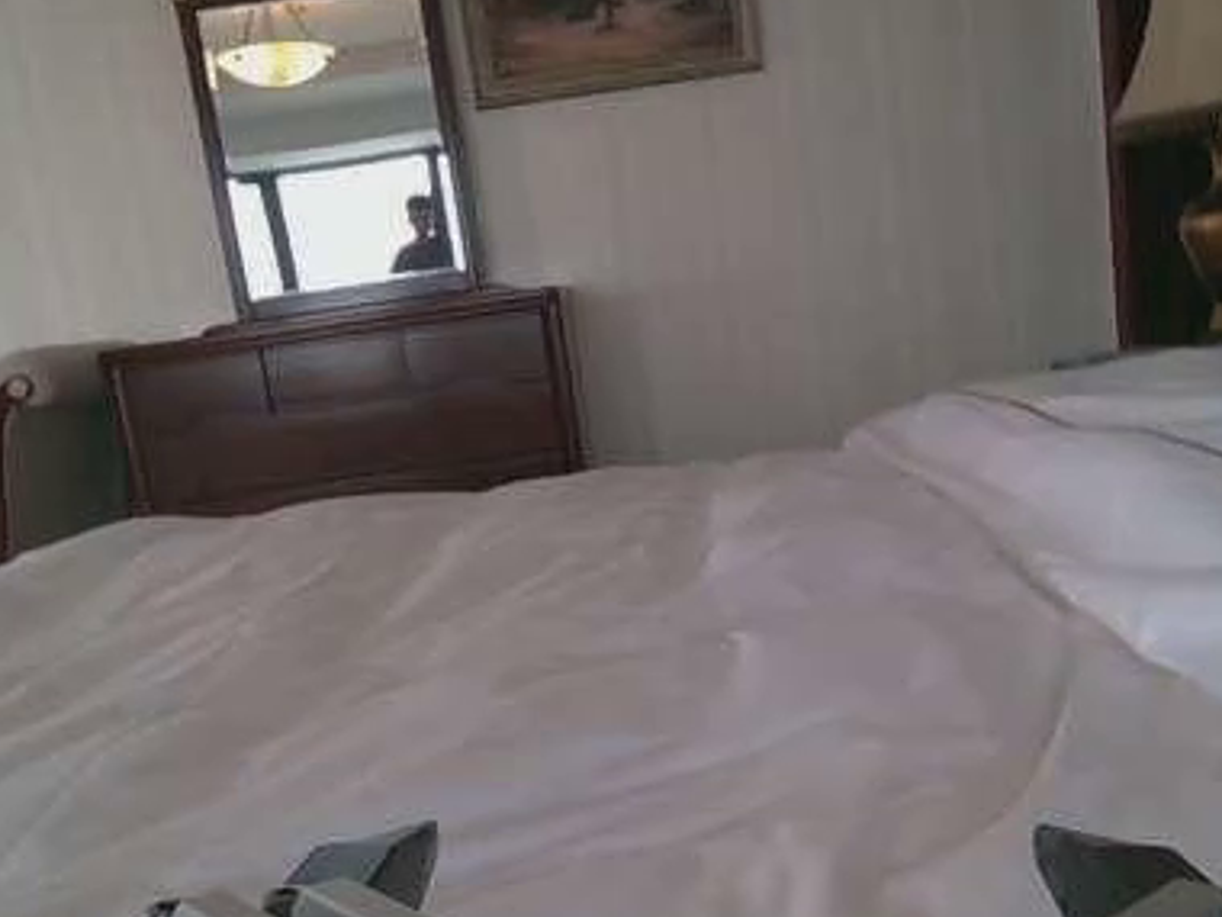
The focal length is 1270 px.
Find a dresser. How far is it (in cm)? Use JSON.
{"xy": [442, 390], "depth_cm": 316.2}
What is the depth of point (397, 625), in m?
1.02
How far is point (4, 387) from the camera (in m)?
2.87
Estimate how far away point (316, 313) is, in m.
3.20
